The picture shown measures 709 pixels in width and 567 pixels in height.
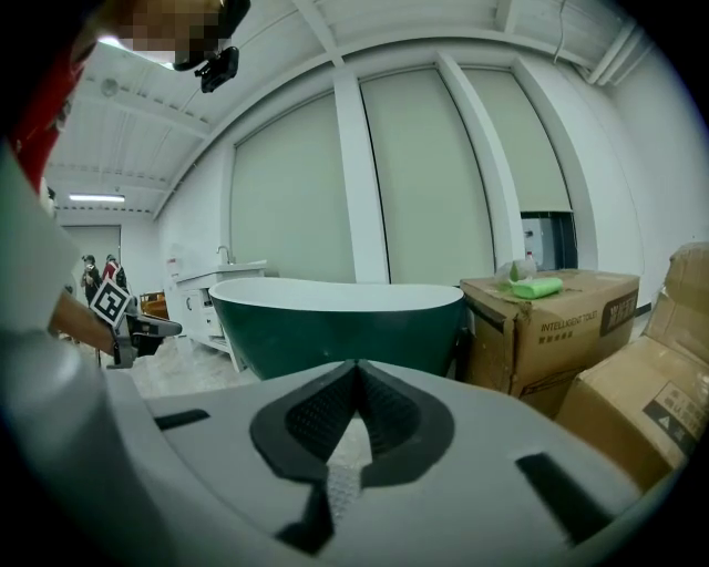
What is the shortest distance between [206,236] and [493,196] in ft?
9.67

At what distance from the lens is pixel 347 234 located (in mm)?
1262

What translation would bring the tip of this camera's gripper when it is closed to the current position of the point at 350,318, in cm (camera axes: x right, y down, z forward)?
(-0.8, 6.1, 38.9)

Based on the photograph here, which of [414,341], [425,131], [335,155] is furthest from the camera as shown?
[335,155]

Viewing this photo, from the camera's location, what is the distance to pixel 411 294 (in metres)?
0.92

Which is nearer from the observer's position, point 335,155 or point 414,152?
point 414,152

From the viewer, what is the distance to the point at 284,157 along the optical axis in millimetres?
1375

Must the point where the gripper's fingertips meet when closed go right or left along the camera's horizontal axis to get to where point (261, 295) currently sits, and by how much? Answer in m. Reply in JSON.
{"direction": "left", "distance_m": 0.612}

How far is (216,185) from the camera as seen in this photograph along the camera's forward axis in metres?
1.56

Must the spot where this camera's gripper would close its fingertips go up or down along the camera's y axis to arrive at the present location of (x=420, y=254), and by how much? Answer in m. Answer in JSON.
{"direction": "up", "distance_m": 0.239}

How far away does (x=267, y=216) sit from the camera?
1497 mm

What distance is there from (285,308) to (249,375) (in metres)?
0.91

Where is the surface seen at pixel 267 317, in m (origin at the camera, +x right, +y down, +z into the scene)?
(-0.303, 0.126, 0.530)

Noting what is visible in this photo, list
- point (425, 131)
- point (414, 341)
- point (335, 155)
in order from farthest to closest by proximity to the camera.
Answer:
point (335, 155)
point (425, 131)
point (414, 341)

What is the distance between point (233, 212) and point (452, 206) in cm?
227.6

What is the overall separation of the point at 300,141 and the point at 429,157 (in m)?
1.20

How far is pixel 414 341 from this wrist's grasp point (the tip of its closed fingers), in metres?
0.46

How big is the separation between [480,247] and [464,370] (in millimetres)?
812

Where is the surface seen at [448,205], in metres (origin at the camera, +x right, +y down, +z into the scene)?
(0.639, -0.521, 1.018)

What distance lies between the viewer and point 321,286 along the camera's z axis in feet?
3.72

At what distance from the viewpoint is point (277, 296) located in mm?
1077

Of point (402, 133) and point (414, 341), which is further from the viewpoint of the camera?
point (402, 133)

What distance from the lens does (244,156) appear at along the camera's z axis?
1.57m

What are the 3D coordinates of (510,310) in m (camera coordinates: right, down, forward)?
(0.383, 0.075, 0.325)

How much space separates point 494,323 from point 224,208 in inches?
98.91

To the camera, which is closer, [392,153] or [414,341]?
[414,341]

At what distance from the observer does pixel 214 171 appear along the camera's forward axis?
157.2 cm
